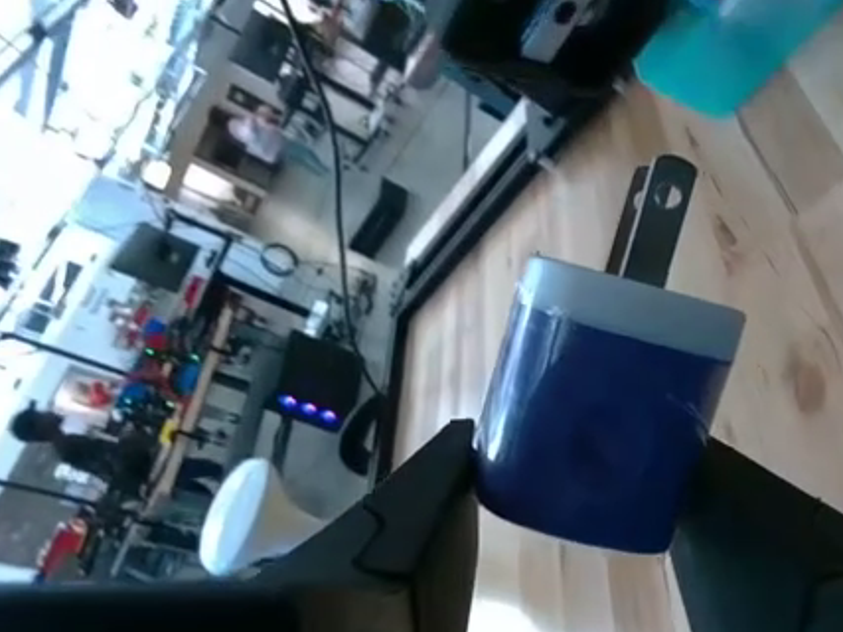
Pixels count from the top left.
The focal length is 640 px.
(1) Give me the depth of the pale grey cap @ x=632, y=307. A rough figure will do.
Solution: 0.08 meters.
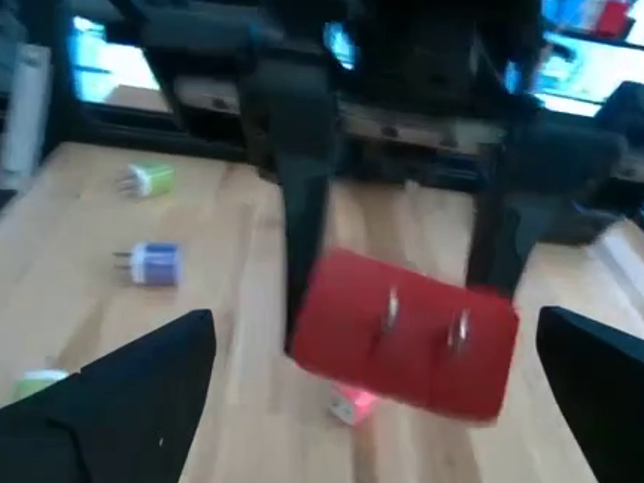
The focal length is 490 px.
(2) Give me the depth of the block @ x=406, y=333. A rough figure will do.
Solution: 0.10 meters.
